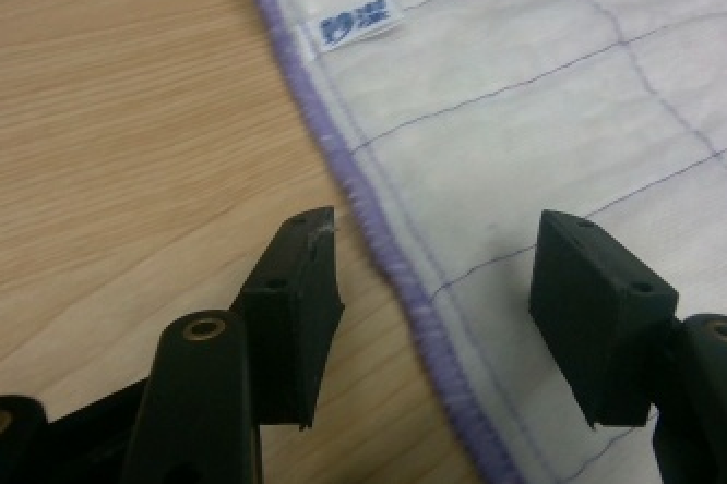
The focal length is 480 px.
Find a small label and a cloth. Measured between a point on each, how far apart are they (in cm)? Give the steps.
Small label: at (374, 16), depth ≈ 15.8 cm
Cloth: at (629, 99), depth ≈ 14.3 cm
Difference across the image ≈ 8.4 cm
Depth difference = 15.8 - 14.3 = 1.5 cm
Total distance = √(difference across the image² + depth difference²) = √(8.4² + 1.5²) = 8.5 cm
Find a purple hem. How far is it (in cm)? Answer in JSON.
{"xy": [483, 445], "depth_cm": 9.5}
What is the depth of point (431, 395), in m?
0.099
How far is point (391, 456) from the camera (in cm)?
9.3
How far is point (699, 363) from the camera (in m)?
0.061
